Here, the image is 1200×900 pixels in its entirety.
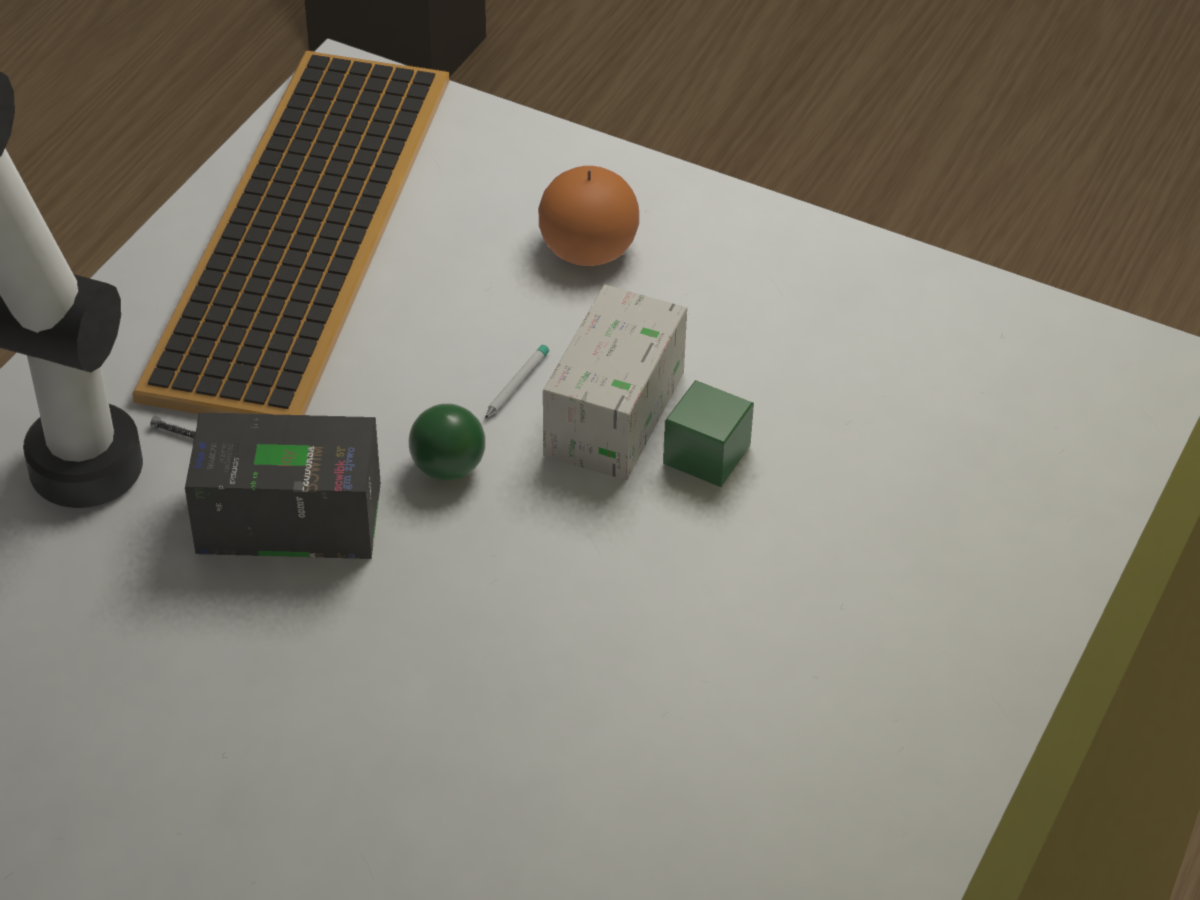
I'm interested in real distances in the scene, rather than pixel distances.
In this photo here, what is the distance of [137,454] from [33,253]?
23.7 centimetres

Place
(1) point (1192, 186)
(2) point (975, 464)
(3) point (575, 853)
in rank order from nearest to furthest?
(3) point (575, 853) → (2) point (975, 464) → (1) point (1192, 186)

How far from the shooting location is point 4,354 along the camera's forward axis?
3.125m

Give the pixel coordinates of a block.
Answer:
[708, 433]

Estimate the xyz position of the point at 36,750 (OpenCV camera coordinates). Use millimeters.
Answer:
(-376, 201, 1622)

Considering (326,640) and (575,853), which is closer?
(575,853)

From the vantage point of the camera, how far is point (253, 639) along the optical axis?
168.9 cm

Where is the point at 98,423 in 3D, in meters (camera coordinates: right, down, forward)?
(-0.359, -0.019, 1.741)

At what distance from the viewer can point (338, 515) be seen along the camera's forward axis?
5.600 feet

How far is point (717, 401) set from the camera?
178.6 centimetres

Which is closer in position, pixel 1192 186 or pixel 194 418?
pixel 194 418

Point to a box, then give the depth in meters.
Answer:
[614,382], 1.767 meters

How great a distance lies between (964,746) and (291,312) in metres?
0.629

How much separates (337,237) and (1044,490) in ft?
1.957

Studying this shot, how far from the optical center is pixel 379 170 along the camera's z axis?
2.010 metres

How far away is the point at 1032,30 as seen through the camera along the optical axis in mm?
3626

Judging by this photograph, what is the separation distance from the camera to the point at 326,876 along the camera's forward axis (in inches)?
61.28

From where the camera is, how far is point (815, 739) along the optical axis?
163.6cm

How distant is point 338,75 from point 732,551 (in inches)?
24.25
